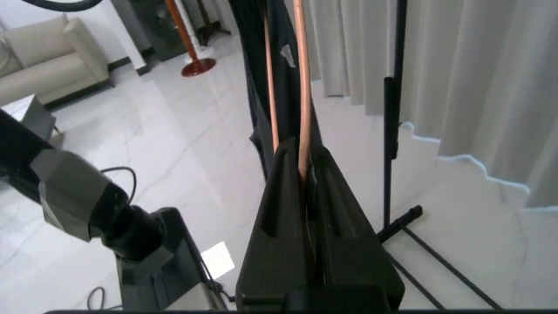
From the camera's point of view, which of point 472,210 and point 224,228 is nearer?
point 472,210

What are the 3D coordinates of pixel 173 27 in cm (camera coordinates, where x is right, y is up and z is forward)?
(-126.6, 159.7, 346.5)

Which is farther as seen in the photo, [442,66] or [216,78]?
[216,78]

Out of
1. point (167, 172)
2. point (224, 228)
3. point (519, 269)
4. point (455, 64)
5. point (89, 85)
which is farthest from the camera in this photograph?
point (89, 85)

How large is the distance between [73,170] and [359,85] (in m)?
1.741

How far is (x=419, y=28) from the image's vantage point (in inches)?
51.00

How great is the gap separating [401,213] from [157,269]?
112.3cm

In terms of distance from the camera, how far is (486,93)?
1181 mm

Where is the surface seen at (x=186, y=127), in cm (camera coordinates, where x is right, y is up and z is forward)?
(-73.3, 23.6, 229.1)

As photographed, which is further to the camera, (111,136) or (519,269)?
(111,136)

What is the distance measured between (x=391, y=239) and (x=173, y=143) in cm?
168.3

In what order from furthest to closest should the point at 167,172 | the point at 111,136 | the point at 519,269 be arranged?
the point at 111,136 > the point at 167,172 > the point at 519,269

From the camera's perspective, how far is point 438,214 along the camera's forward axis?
4.062ft

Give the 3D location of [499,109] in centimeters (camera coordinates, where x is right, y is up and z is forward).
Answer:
(92.2, 19.6, 115.1)

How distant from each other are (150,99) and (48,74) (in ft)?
4.289

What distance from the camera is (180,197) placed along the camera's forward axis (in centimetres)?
171.4

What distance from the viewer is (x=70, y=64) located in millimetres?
3138

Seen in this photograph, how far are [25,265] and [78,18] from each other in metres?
2.848

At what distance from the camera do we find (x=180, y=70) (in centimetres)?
325.3

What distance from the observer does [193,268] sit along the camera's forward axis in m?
0.472

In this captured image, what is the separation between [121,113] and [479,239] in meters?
3.063

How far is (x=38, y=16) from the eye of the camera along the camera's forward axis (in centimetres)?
309.6

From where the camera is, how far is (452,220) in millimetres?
1201
